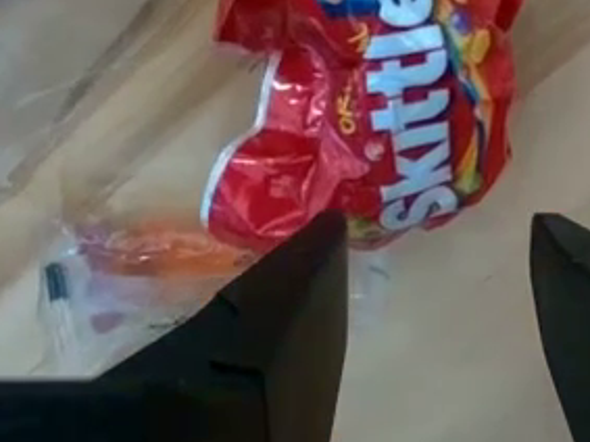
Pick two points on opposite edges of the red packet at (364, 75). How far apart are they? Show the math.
Real span ≈ 4.2 cm
Opposite edges: (268, 68), (513, 88)
Span in the image = √((513 - 268)² + (88 - 68)²) = 246 px
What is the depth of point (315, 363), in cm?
7.6
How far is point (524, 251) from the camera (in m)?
0.16
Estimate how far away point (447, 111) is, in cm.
10.8
